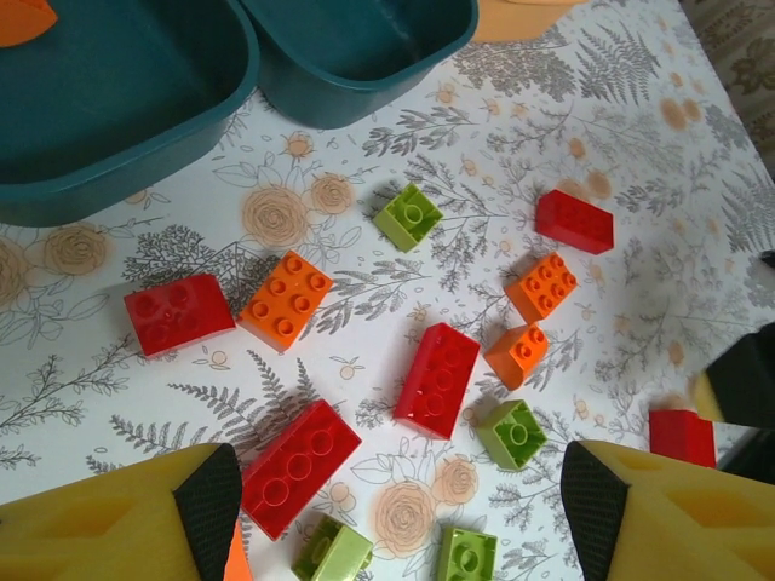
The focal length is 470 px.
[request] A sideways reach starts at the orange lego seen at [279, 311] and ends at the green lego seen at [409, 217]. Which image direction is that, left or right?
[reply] Right.
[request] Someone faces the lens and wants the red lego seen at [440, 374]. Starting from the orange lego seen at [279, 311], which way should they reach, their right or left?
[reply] Left.
